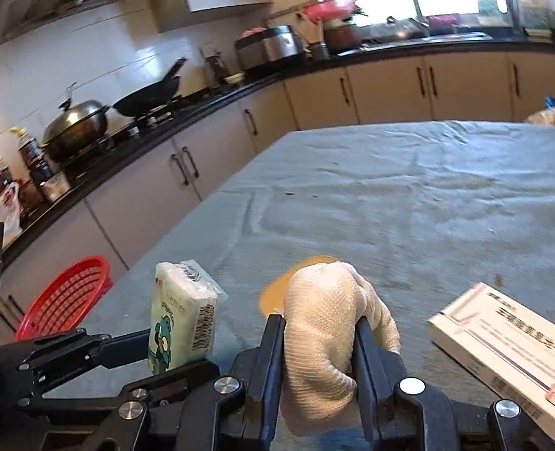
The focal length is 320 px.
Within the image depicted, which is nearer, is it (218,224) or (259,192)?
(218,224)

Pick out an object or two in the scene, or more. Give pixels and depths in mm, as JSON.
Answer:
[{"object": "crumpled white cloth", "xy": [331, 340], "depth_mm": 90}, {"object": "torn white medicine box", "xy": [523, 356], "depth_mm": 118}]

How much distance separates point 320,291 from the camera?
0.320 ft

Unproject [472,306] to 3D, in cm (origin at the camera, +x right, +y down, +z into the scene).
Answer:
(11.4, 4.8, 15.7)

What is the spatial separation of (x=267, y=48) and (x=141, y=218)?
1.052m

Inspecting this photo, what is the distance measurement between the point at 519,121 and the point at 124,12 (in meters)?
1.969

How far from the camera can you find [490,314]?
147 mm

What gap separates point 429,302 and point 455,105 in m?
1.272

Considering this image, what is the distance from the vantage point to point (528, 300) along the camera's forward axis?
0.155 meters

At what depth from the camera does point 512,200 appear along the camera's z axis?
23.8 centimetres

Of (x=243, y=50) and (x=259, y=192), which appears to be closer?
(x=259, y=192)

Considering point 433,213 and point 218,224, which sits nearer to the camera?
point 433,213

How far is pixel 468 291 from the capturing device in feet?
0.555

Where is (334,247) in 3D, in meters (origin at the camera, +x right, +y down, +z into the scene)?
(0.050, 0.019, 0.274)

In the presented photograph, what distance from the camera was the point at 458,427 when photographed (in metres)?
0.055

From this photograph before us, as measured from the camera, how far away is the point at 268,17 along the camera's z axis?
6.019 feet

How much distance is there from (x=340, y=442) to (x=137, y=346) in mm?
135

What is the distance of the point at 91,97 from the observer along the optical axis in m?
1.230
